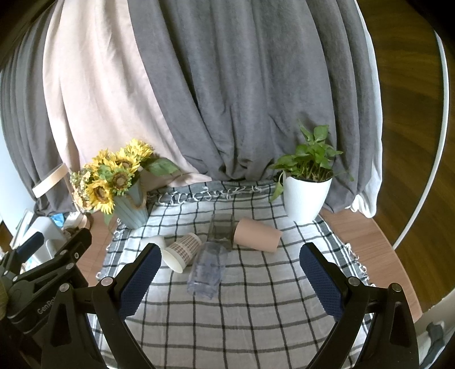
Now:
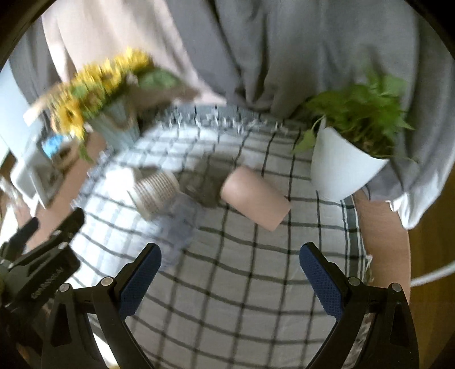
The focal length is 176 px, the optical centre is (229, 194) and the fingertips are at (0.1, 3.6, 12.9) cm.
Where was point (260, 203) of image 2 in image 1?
[260, 236]
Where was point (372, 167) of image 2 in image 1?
[323, 189]
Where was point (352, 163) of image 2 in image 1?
[310, 192]
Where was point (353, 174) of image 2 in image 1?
[313, 199]
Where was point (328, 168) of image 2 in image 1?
[296, 202]
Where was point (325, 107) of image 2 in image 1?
[283, 165]
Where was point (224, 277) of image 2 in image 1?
[255, 290]
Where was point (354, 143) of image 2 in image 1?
[307, 180]
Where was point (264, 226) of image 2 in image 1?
[268, 251]
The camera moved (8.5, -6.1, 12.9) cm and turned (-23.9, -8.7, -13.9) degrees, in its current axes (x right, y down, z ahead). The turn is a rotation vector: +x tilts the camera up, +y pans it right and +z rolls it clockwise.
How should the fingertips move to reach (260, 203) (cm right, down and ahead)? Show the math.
In image 1: (260, 236)
Lens distortion: too large to triangulate
Depth ≈ 26.4 cm
Right of the camera = (x - centre x) · depth / focal length = (260 - 229) · 26.4 / 176 = 4.6 cm
Down from the camera = (y - centre y) · depth / focal length = (203 - 194) · 26.4 / 176 = 1.3 cm
From the fingertips = (right, down, depth) - fingertips = (4.6, 1.3, 26.4) - (0.1, 3.6, 12.9) = (4.5, -2.3, 13.5) cm
Is that point where the fingertips would close? no
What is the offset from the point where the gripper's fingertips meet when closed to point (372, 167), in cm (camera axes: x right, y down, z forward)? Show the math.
In image 1: (323, 189)
Lens distortion: too large to triangulate
Depth ≈ 20.1 cm
Right of the camera ≈ 22.0 cm
Down from the camera ≈ -4.3 cm
From the fingertips = (right, down, depth) - fingertips = (22.0, -4.3, 20.1) - (0.1, 3.6, 12.9) = (21.9, -7.9, 7.2) cm
Is that point where the fingertips would close? no
